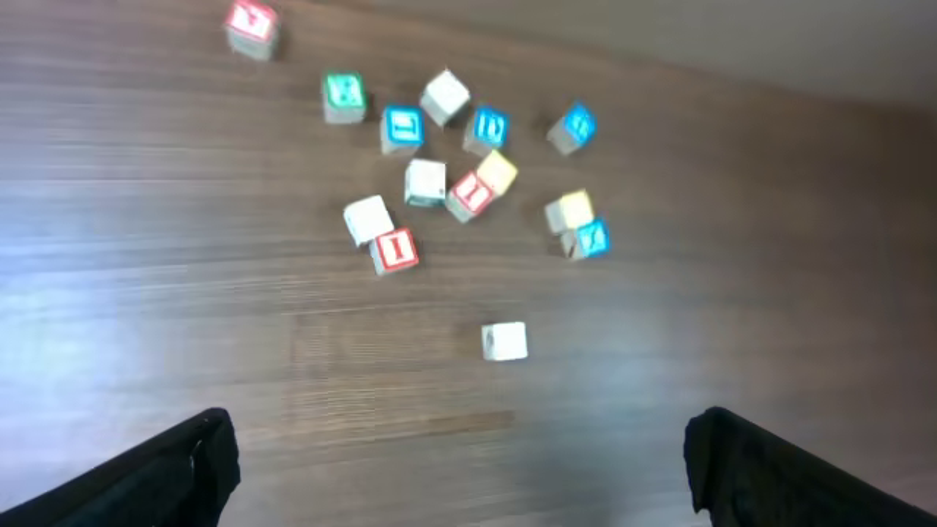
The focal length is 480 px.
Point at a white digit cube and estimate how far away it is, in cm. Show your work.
Pixel: (425, 188)
Edge pixels: (425, 160), (425, 205)
Size in pixels = 205 - 160 = 45 px
True size ≈ 3.9 cm
Distance from the camera = focal length * true size / size in pixels = 480 * 3.9 / 45 = 41.6 cm
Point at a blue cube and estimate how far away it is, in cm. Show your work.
Pixel: (401, 119)
Edge pixels: (402, 106), (402, 151)
Size in pixels = 151 - 106 = 45 px
True size ≈ 4.0 cm
Distance from the camera = focal length * true size / size in pixels = 480 * 4.0 / 45 = 42.7 cm
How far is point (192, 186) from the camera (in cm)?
37.4
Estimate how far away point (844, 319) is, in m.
0.604
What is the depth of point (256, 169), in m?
0.393
